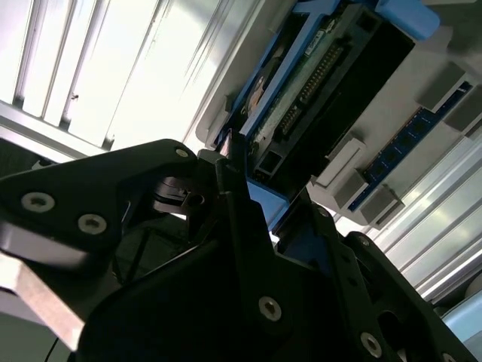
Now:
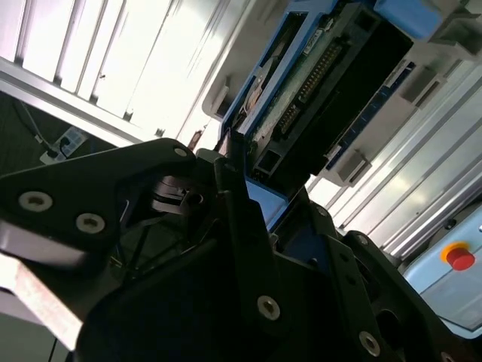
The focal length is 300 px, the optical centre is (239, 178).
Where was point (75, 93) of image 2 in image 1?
[41, 118]
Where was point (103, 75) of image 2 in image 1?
[76, 95]
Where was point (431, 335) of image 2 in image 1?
on the gripper
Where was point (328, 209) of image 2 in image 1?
hidden
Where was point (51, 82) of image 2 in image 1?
[10, 104]
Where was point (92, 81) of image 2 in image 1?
[61, 103]
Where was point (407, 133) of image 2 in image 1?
[450, 163]
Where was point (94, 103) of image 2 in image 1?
[65, 130]
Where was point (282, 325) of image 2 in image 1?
on the gripper
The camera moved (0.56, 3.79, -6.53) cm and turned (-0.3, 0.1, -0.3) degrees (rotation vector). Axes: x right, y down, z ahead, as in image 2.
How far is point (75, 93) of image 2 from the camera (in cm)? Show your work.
In image 1: (41, 118)
Lens distortion: small
Without the rotation = (41, 118) rotated by (0.3, -0.1, 0.3) degrees = (40, 115)
Disparity in x = 40 - 75 = -35 px
Pixels from centre = 40 - 239 = -199 px
Depth = (focal length * move right - pixels from centre * move ahead) / disparity = (300 * 0.56 - (-199) * (-6.53)) / (-35) = (168 - 1299.47) / (-35) = -1131.47 / (-35) = 32.3 cm
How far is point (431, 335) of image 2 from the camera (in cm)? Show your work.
In image 1: it moves with the camera, so can't triangulate
Depth by eye ~ 8.6 cm
